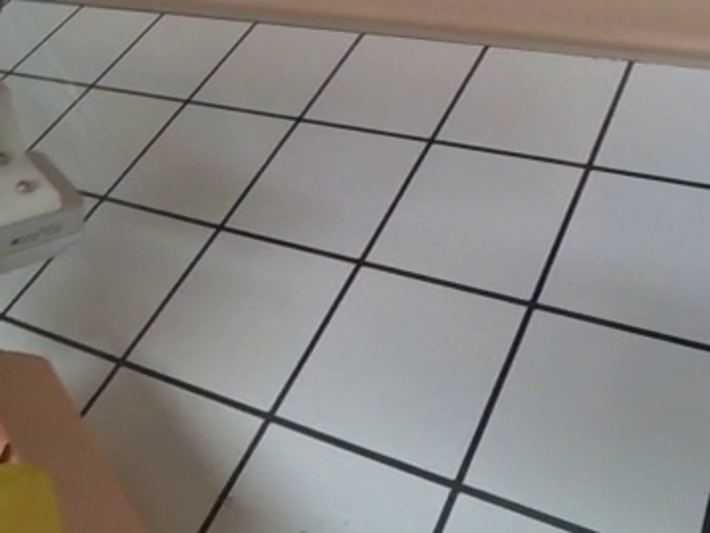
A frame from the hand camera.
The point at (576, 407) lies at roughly 13.9 in from the camera.
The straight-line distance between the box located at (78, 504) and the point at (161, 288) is 7.2 in.
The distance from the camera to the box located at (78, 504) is 11.7 in.
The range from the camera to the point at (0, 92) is 12.1 in.
